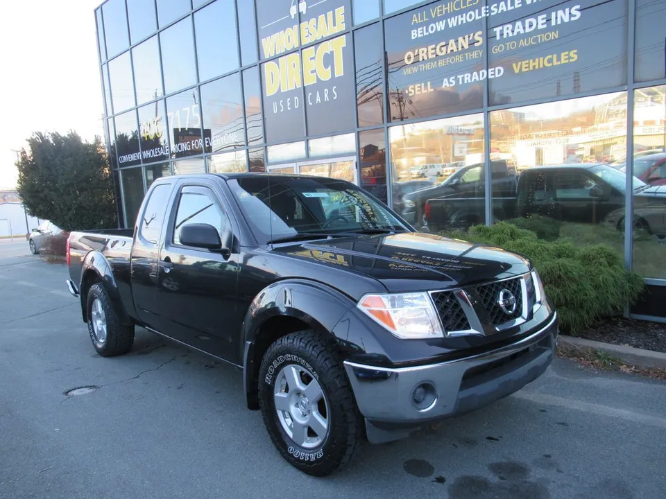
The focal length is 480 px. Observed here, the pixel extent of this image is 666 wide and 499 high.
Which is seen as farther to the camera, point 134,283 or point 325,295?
point 134,283

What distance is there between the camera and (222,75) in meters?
11.9

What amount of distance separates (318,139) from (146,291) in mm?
6537

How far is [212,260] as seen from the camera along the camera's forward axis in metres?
3.53

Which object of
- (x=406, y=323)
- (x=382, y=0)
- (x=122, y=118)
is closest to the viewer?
(x=406, y=323)

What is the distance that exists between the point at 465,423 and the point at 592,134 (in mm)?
4741

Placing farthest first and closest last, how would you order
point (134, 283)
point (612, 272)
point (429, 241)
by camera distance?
point (612, 272), point (134, 283), point (429, 241)

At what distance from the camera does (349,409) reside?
2566mm

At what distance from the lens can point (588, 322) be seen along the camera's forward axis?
506 cm

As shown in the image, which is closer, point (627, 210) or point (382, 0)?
point (627, 210)

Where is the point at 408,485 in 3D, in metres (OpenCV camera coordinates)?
(0.44, 1.37, 2.78)

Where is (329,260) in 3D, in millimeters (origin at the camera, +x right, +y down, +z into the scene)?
(-23, 65, 2881)

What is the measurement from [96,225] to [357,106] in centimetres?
1077

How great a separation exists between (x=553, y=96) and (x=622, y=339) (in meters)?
3.51

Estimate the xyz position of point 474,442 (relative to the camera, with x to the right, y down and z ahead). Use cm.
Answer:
(95, 130, 321)

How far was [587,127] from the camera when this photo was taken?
6.43 m

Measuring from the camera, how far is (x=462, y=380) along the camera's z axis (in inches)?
99.3

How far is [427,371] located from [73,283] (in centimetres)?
526

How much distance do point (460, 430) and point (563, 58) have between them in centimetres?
553

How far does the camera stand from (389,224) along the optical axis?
4133 millimetres

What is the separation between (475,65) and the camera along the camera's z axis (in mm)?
7496

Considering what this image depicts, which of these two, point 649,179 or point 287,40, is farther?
point 287,40

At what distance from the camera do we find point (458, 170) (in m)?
7.93
